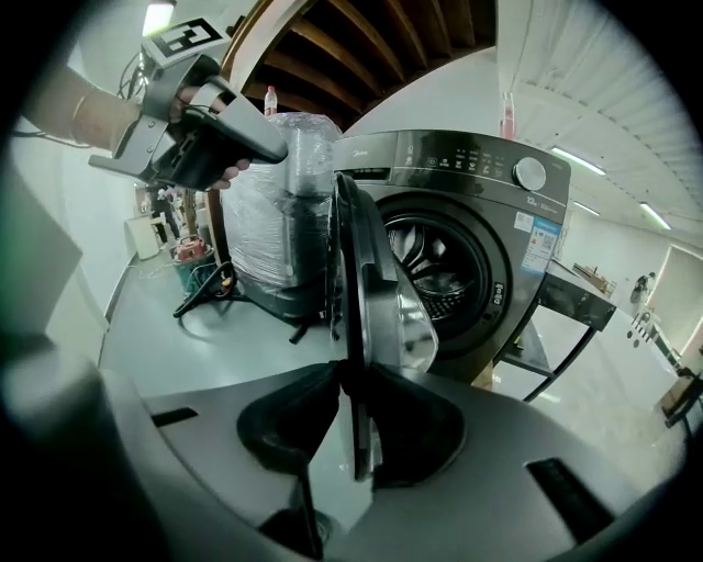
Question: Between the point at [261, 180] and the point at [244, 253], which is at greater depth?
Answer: The point at [244, 253]

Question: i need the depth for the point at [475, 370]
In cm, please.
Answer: 41.0 centimetres

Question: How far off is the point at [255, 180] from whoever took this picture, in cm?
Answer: 61.4 centimetres

